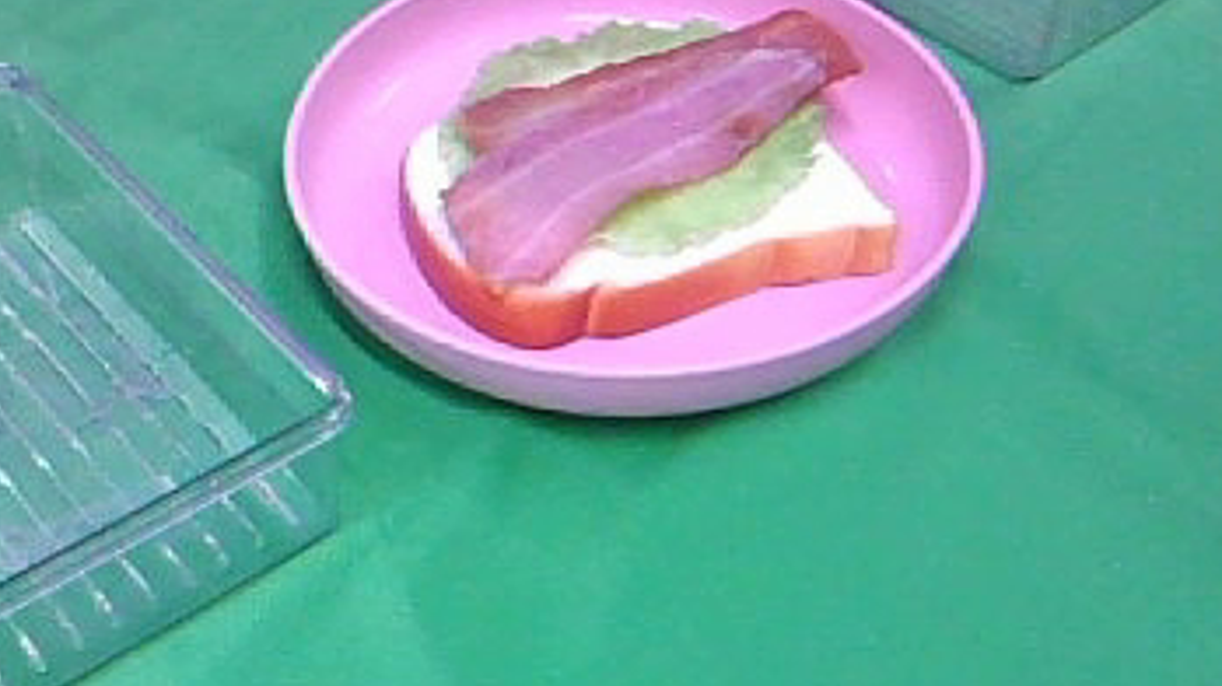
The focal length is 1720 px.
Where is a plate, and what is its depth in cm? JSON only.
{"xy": [400, 68], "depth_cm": 57.5}
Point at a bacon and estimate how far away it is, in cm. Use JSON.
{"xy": [611, 141], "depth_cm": 52.6}
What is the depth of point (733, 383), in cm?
47.1
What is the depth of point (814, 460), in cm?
48.0
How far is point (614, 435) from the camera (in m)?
0.487
